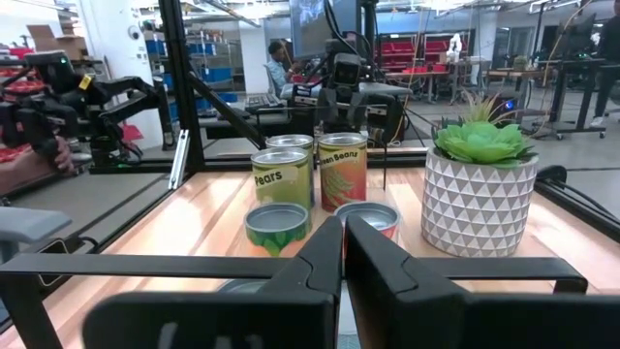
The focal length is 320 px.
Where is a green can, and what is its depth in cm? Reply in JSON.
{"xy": [281, 170], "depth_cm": 35.8}
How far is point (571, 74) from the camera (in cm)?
409.1
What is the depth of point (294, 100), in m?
0.591
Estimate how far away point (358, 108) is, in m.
0.564
